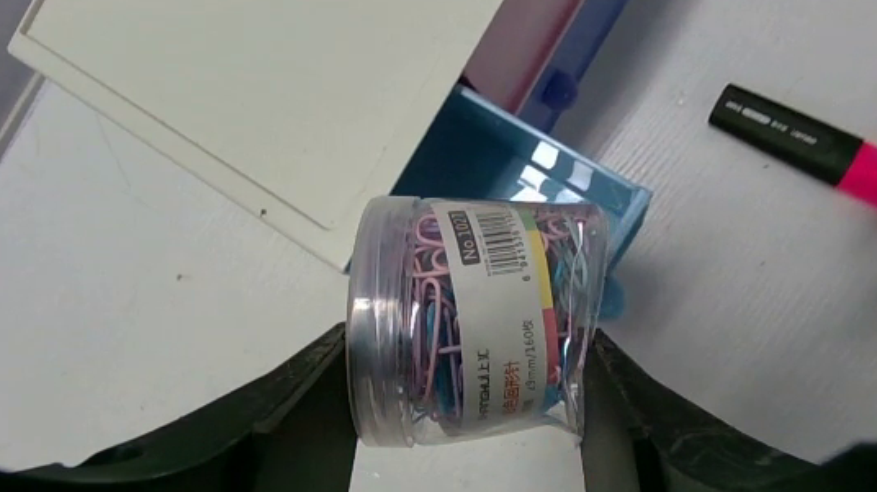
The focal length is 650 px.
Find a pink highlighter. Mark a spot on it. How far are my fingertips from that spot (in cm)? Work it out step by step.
Where the fingertips would meet: at (470, 341), depth ≈ 14.9 cm
Pink highlighter: at (827, 152), depth ≈ 32.1 cm
Ahead = object depth − fingertip depth = 32.1 − 14.9 = 17.2 cm
Right of the fingertips ≈ 17.3 cm
Down from the fingertips ≈ -7.5 cm
Distance = √(ahead² + right² + down²) = √(17.2² + 17.3² + (-7.5)²) = 25.5 cm
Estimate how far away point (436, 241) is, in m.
0.132
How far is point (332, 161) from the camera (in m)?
0.217
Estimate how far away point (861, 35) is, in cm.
33.3
